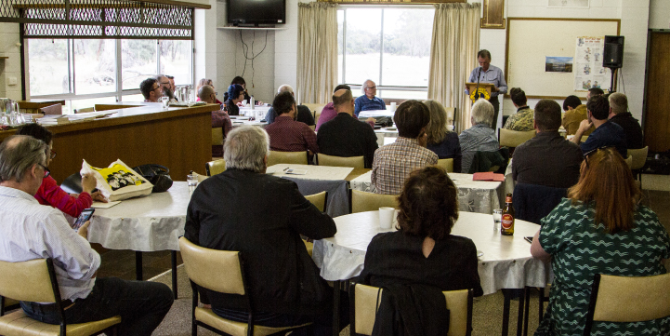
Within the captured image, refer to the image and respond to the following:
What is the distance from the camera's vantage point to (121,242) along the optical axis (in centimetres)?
353

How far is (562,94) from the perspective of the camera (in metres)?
10.6

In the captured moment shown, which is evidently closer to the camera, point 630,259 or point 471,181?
point 630,259

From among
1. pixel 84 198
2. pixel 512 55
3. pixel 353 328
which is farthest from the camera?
pixel 512 55

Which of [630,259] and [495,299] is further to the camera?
[495,299]

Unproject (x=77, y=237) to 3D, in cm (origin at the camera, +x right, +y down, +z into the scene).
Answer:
(-105, 28, 273)

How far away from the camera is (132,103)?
292 inches

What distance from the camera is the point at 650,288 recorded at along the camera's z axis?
7.96 feet

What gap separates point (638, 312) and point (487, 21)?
28.2 feet

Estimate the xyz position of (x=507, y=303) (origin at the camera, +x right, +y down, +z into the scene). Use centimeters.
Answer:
(78, 61, 297)

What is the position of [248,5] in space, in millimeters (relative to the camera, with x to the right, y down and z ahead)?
(-1436, -2704, 10992)

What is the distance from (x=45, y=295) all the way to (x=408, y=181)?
1513 mm

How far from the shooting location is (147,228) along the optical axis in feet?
11.5

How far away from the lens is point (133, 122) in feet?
18.3

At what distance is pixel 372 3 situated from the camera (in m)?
11.0

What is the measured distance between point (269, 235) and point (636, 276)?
1447 millimetres

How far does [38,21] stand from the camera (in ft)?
16.0

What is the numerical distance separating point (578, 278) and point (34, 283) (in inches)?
84.4

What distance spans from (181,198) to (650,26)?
887cm

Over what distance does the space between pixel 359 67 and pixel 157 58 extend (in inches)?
136

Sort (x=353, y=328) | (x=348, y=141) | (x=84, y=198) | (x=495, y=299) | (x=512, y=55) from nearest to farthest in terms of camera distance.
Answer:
(x=353, y=328), (x=84, y=198), (x=495, y=299), (x=348, y=141), (x=512, y=55)

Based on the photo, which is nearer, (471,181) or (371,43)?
(471,181)

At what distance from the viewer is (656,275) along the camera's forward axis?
7.94ft
